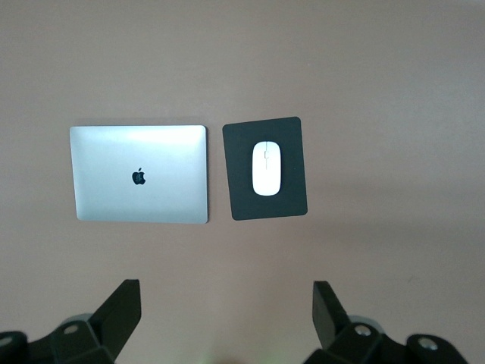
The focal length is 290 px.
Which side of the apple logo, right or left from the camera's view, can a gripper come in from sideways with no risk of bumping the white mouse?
left

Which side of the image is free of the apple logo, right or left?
right

